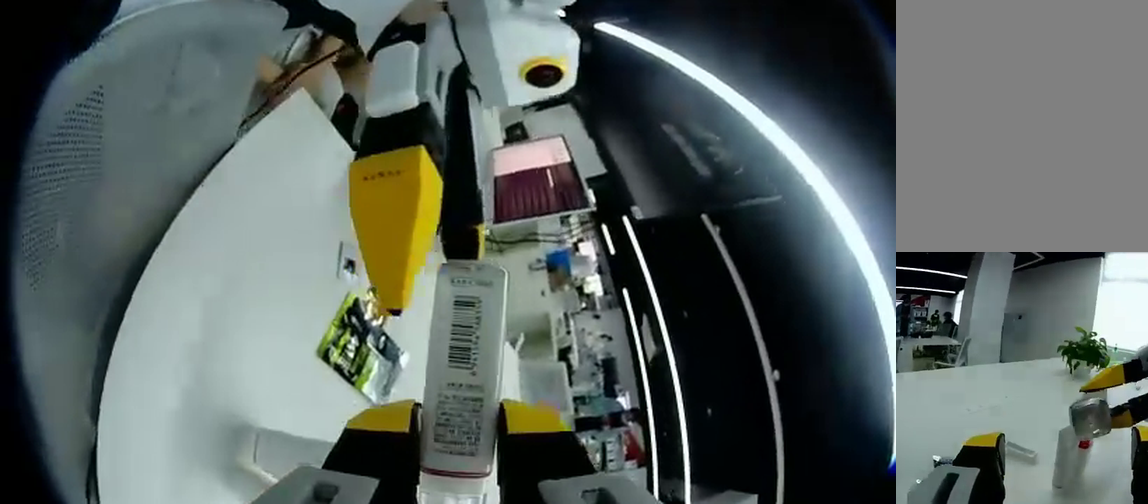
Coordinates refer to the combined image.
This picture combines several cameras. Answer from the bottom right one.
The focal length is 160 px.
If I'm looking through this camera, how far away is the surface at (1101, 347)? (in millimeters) 1040 millimeters
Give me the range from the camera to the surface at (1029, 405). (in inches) 26.7 inches
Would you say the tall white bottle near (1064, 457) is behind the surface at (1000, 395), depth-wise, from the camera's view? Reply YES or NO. NO
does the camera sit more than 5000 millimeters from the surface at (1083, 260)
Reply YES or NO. NO
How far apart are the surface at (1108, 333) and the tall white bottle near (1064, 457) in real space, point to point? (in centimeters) 257.2 centimeters
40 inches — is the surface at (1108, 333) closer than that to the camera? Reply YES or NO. NO
